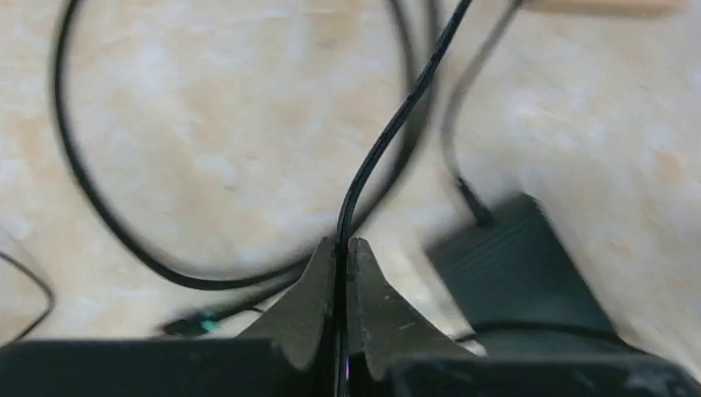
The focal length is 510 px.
What distance separates the spot at [430, 117] from the camera, in centimetres? -> 28.9 cm from the camera.
How far away does the spot at [604, 244] sit from the point where this was shot, in centimetres? -> I'd estimate 29.2 cm.
Estimate the distance that separates the spot at [4, 223] and the spot at [430, 117]. Answer in centimetres. -> approx 26.4 cm
Depth estimate for the spot at [87, 172], please. Answer in centimetres. -> It's roughly 29.8 cm from the lens.
what's the real distance the spot at [399, 86] to the spot at [87, 172]
Answer in centimetres. -> It's about 19.2 cm.
Compute the depth of the spot at [480, 317] in camera coordinates. Answer in centimetres. -> The camera is 27.1 cm from the spot at [480, 317].
